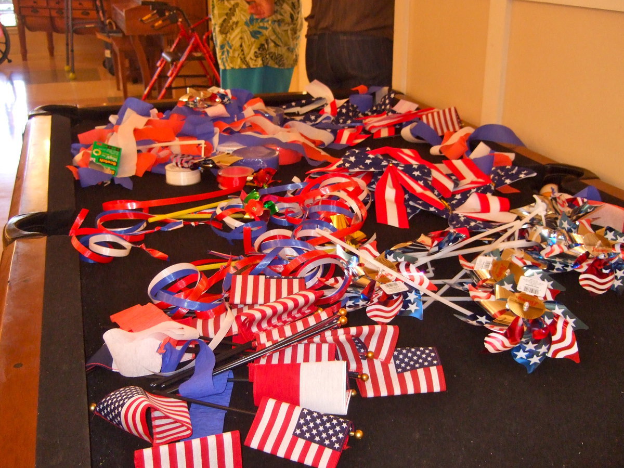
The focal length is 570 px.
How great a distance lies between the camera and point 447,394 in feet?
2.72

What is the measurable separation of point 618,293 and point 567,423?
404 millimetres

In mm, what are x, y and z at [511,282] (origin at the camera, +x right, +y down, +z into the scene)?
(343, 83, 986)

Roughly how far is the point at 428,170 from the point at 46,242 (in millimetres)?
911

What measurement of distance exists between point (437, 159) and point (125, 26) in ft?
14.4

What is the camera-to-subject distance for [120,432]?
0.76m

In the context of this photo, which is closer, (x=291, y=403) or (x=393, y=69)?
(x=291, y=403)

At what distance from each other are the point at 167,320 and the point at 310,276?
11.1 inches

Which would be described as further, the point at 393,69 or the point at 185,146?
the point at 393,69

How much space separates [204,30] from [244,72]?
3.35 m

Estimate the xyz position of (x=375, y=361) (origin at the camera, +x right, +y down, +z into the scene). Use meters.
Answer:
(0.10, 0.19, 0.87)

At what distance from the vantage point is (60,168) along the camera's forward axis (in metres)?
1.61

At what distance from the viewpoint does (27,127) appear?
2002 mm

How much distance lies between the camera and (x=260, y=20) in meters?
3.37

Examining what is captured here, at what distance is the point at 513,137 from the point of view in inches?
69.1

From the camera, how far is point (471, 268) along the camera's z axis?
1.09 m

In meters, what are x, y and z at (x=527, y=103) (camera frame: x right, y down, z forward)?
(0.65, -0.39, 1.73)

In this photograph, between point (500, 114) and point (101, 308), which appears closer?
point (101, 308)

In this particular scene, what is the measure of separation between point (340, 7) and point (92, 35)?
8269 mm

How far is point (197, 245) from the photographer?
4.16 feet

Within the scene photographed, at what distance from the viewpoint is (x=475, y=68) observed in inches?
77.2

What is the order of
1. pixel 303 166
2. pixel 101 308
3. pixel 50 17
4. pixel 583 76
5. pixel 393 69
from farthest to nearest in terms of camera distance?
1. pixel 50 17
2. pixel 393 69
3. pixel 303 166
4. pixel 583 76
5. pixel 101 308

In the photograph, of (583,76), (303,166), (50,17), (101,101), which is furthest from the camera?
(50,17)
